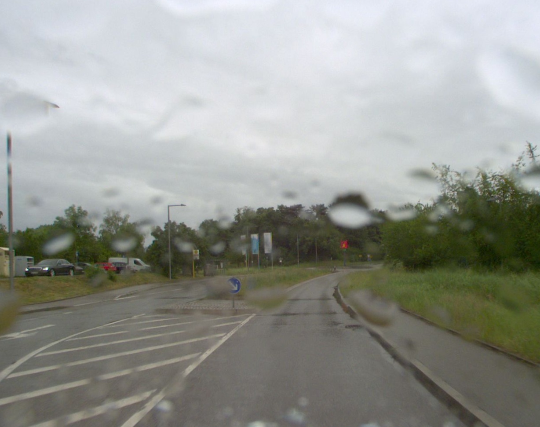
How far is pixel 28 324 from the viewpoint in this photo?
474 inches

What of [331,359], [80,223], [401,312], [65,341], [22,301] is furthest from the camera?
[80,223]

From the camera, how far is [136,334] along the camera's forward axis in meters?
9.68

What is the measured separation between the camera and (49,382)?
5.53 metres

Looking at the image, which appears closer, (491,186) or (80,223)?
(491,186)

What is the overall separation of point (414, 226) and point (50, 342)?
39900 millimetres

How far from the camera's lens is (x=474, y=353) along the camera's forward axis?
20.8 feet

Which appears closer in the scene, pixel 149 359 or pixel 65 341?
pixel 149 359

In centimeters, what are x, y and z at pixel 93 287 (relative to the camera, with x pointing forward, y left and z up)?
(2776, 1141, -487)

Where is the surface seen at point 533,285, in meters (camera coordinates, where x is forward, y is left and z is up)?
(12.66, -8.10, -2.18)

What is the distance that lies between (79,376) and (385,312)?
947cm

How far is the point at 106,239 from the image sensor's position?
6889 cm

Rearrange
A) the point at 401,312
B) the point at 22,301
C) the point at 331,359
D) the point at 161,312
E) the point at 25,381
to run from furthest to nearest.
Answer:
the point at 22,301 > the point at 161,312 > the point at 401,312 > the point at 331,359 > the point at 25,381

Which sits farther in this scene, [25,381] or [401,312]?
[401,312]

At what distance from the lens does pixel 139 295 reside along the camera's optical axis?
2582 cm

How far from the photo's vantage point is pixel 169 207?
47.2 metres

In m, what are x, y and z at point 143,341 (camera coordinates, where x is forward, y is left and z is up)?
(8.66, 2.61, -2.64)

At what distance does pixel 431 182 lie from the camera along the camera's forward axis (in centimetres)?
2691

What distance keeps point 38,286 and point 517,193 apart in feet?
87.1

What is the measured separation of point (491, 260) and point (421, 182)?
6.31m

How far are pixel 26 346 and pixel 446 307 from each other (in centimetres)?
924

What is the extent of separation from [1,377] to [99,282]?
81.4 ft

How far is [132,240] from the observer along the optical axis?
65.0 metres
